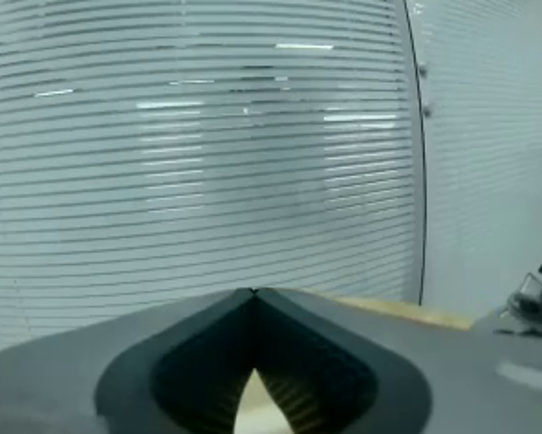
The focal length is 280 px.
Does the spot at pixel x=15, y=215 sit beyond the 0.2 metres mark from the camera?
yep
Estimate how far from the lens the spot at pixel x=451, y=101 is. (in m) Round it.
Its depth is about 0.60 metres.
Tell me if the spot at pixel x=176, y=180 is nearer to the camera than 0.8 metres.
yep
